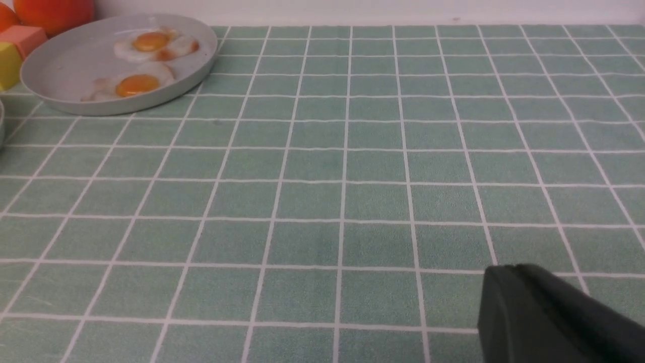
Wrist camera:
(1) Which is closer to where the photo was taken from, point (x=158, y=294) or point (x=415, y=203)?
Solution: point (x=158, y=294)
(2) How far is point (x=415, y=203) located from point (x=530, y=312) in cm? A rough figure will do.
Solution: 24
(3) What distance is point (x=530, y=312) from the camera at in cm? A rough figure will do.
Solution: 9
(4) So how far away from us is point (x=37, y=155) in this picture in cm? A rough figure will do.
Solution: 38
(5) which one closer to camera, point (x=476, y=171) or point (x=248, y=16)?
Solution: point (x=476, y=171)
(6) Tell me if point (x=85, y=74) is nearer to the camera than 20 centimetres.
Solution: No.
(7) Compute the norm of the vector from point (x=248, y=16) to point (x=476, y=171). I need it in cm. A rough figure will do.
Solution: 35
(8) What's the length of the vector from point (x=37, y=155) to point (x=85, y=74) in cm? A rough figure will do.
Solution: 12
